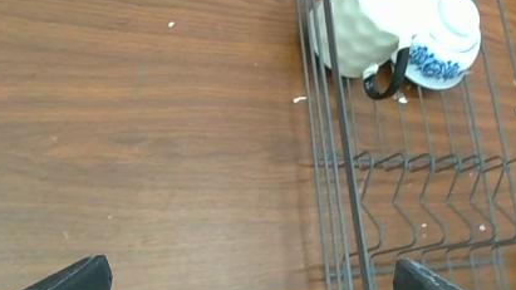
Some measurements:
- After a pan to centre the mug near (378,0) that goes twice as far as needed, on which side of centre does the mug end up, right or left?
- left
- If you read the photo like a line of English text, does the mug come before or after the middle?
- after
